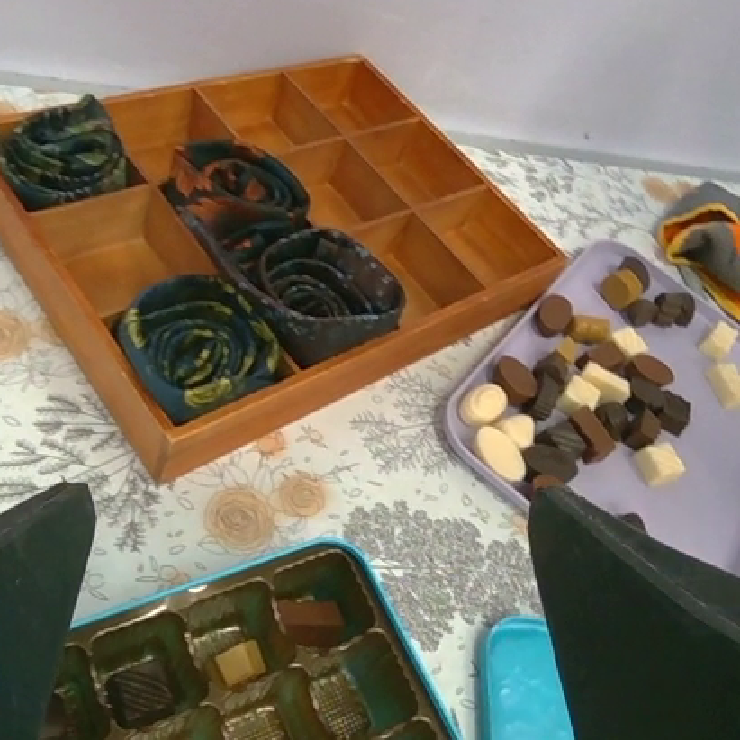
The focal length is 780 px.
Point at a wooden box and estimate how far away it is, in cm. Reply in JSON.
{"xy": [384, 182], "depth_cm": 56.6}
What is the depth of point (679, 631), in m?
0.088
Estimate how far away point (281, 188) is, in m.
0.500
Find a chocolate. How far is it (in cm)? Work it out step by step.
Location: (141, 695)
Opposite edges: (111, 707), (169, 684)
Size in pixels = sqrt((169 - 111)^2 + (707 - 684)^2) = 62 px
Real size: about 2.8 cm
Depth = focal length * real size / size in pixels = 780 * 2.8 / 62 = 35.2 cm
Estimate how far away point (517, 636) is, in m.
0.433
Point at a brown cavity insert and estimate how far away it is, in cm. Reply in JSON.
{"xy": [263, 103], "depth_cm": 61.9}
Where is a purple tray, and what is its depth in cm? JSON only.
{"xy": [703, 512], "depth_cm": 52.9}
